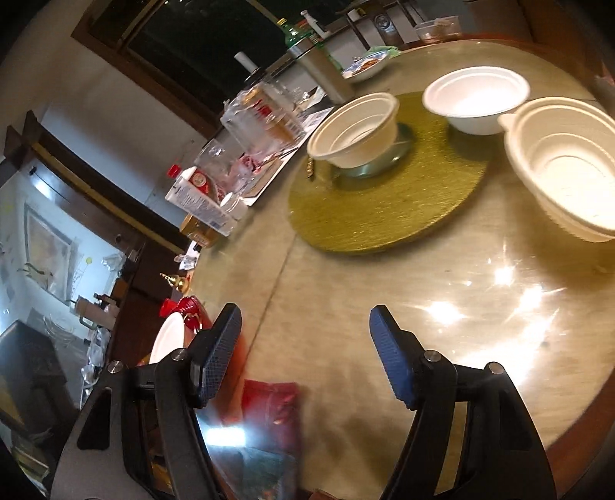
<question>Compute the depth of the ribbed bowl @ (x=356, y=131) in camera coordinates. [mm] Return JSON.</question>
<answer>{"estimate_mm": 340}</answer>
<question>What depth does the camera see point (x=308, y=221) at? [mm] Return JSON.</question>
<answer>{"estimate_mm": 325}</answer>
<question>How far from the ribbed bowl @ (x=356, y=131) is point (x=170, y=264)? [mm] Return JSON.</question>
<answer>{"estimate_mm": 1546}</answer>
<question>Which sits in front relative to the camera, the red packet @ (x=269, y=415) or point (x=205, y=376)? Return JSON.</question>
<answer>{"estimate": "point (x=205, y=376)"}</answer>
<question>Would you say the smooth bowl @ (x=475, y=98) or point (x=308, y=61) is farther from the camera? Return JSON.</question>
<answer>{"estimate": "point (x=308, y=61)"}</answer>
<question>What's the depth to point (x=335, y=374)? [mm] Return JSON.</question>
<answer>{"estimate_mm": 206}</answer>
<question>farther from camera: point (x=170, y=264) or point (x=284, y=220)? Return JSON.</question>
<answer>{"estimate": "point (x=170, y=264)"}</answer>
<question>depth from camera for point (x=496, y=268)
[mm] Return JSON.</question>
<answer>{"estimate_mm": 152}</answer>
